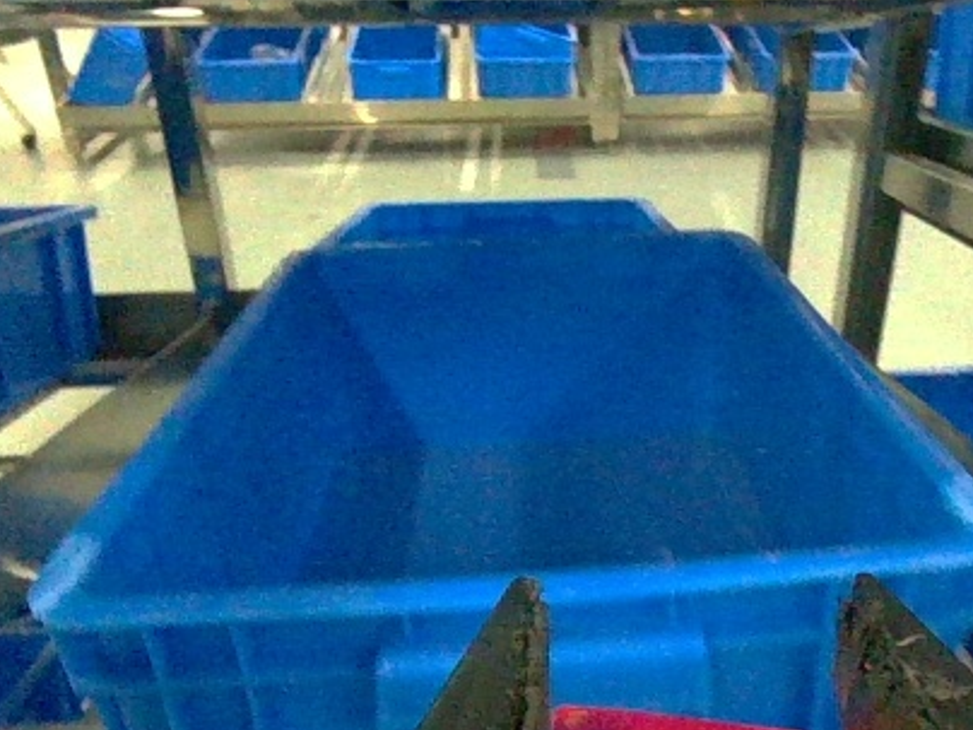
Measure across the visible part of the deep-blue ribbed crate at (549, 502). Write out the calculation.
True size ~ 34.6 cm
Edges: (55, 649), (896, 400)
Size in the image = sqrt((896 - 55)**2 + (649 - 400)**2) = 877 px
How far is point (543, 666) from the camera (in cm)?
8.2
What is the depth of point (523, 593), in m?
0.089
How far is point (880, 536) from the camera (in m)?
0.428
